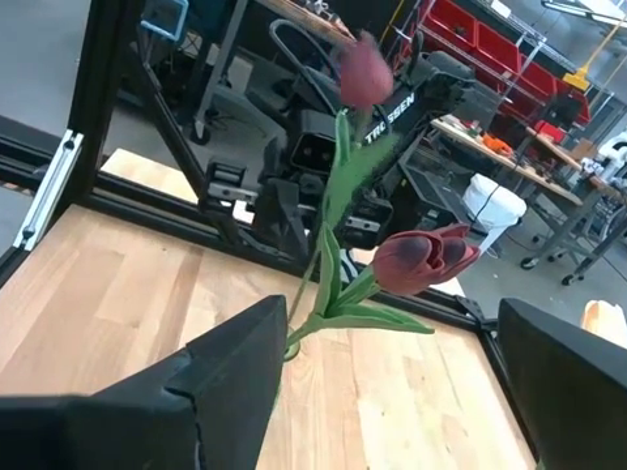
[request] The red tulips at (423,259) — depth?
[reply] About 0.22 meters.
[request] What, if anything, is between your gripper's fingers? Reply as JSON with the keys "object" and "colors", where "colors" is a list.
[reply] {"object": "tulip stems", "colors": ["green"]}
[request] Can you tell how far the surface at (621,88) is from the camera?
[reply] Approximately 4.46 meters.
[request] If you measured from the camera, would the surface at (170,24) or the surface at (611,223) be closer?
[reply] That's the surface at (170,24).
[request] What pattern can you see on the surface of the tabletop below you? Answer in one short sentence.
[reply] It has a wood grain made up of joined light-brown strips.
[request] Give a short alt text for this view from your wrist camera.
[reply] Dark red tulips above a wooden tabletop
